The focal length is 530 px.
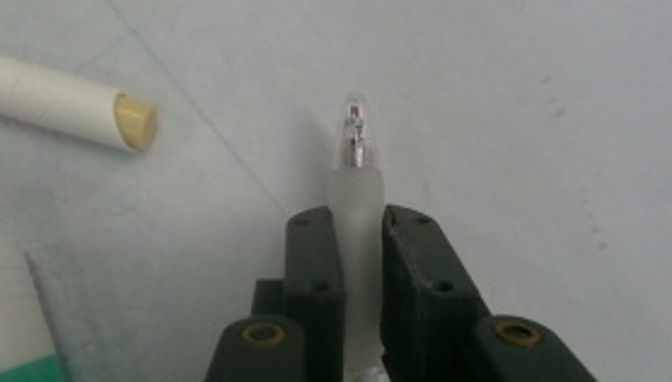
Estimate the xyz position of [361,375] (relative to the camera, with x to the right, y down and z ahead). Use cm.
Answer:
(0.4, 3.3, 9.1)

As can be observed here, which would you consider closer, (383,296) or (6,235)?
(383,296)

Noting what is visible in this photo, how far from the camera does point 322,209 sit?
10.1cm

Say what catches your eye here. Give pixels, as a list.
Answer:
- clear pen (356,192)

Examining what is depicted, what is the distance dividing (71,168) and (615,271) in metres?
0.135

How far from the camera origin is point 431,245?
0.088 meters

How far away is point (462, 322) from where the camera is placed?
0.074 m

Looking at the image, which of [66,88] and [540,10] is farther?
[540,10]

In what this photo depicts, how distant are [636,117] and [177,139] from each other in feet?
0.385

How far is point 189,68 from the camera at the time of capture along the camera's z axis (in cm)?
12.7

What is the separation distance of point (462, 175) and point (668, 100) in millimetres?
61

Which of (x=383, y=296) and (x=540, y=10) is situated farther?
(x=540, y=10)

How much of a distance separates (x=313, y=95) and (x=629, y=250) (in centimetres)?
8.9

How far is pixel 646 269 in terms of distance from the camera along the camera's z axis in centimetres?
13.5

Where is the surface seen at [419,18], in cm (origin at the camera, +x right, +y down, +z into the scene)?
(2.1, -4.4, 13.7)

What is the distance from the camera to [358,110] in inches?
4.03

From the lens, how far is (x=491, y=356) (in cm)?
6.6

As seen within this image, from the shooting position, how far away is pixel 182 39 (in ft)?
0.419
